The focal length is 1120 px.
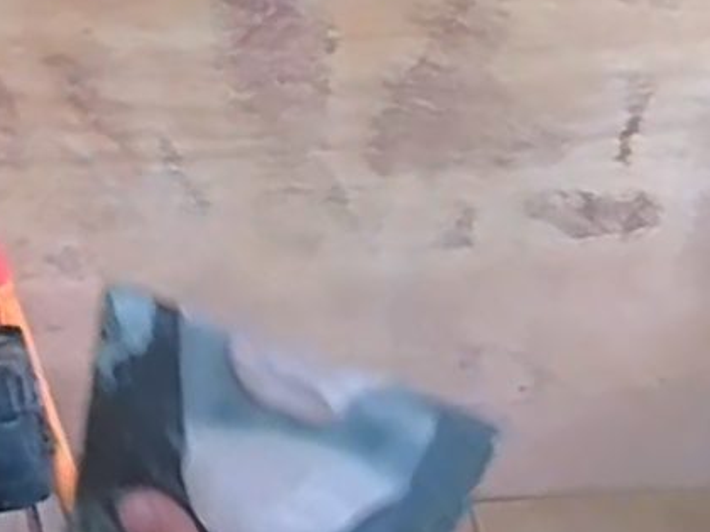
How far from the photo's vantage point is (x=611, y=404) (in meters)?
1.230

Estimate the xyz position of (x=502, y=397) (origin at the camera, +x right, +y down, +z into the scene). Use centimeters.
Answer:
(15.2, 13.5, 114.5)

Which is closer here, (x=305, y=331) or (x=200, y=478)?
(x=200, y=478)

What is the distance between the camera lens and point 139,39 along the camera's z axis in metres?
0.739

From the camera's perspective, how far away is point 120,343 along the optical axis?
1.271ft

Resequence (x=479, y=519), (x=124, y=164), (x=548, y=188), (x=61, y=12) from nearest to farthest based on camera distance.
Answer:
(x=61, y=12), (x=124, y=164), (x=548, y=188), (x=479, y=519)

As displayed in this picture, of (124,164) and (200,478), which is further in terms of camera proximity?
(124,164)

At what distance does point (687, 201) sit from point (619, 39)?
0.711 feet

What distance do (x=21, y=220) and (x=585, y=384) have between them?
592mm

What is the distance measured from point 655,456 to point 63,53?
2.978 feet

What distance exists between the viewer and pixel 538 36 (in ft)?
2.595

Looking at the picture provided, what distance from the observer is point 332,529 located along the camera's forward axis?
362 millimetres

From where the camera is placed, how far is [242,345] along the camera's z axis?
37.0cm

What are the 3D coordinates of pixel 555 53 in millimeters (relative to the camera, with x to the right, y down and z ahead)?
(143, -152, 806)

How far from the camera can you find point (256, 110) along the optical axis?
80.1 cm

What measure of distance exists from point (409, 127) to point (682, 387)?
1.955 feet

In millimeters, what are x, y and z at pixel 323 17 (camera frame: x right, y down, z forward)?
(-20, -163, 748)

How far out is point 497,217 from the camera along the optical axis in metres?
0.934

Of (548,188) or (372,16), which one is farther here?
(548,188)

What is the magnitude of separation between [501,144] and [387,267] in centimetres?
15.5

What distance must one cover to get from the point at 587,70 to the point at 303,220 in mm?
247

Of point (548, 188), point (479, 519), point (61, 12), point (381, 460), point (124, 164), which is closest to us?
point (381, 460)

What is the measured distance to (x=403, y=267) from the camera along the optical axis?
3.139 feet
